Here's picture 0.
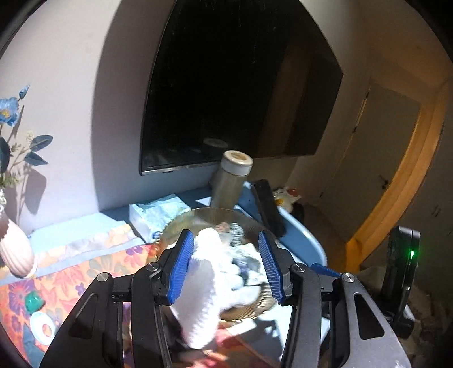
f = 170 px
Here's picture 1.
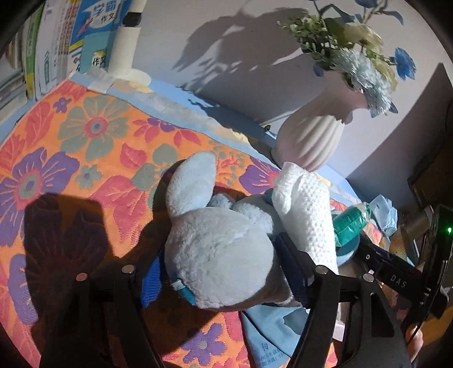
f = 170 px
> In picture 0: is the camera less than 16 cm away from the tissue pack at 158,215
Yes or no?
no
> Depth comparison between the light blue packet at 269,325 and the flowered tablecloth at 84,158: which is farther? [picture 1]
the flowered tablecloth
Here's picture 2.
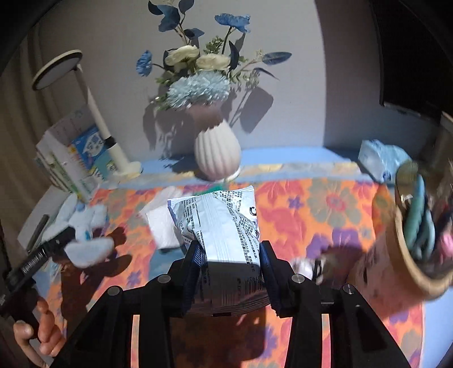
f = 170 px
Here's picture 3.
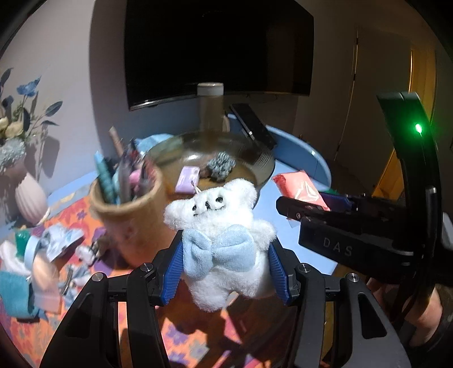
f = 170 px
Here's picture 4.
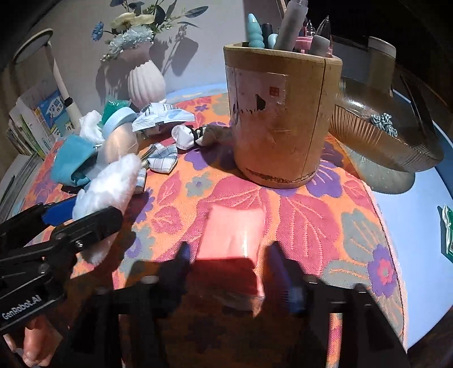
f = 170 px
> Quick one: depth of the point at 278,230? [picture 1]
approx. 11.7 cm
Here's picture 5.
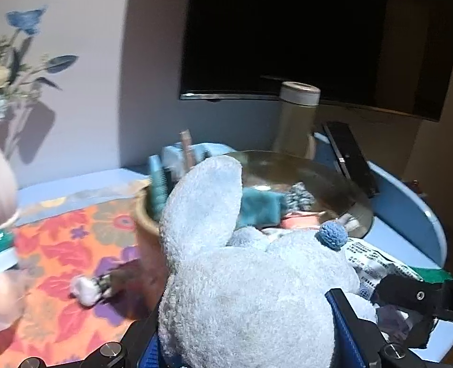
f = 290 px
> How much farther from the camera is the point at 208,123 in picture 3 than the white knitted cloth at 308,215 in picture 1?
34.1 cm
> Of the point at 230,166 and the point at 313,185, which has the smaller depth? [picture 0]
the point at 230,166
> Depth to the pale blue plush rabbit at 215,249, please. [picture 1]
approx. 7.8 cm
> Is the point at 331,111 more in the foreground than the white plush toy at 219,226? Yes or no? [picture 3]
no
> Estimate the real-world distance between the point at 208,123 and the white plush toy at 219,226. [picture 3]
approx. 39.8 cm
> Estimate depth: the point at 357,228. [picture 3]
approx. 8.3 cm
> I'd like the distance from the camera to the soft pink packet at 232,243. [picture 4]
approx. 10.7 cm
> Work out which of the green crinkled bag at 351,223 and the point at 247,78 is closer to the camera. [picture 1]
the green crinkled bag at 351,223
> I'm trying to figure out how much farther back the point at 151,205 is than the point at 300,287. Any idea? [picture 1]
approx. 6.5 cm
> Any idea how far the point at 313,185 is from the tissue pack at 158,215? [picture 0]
approx. 204.0 cm
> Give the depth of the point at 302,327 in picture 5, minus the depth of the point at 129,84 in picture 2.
-27.1 cm
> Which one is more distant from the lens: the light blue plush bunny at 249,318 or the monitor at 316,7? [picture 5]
the monitor
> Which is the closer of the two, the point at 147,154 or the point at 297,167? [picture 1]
the point at 297,167
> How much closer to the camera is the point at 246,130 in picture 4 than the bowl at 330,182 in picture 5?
37.0 cm
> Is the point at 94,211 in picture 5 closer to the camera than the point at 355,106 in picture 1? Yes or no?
no
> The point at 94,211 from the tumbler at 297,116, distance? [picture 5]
approx. 37.8 cm
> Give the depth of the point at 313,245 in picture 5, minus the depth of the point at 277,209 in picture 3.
-4.7 cm
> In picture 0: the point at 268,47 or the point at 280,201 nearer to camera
the point at 268,47
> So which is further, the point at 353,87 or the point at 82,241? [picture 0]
the point at 353,87
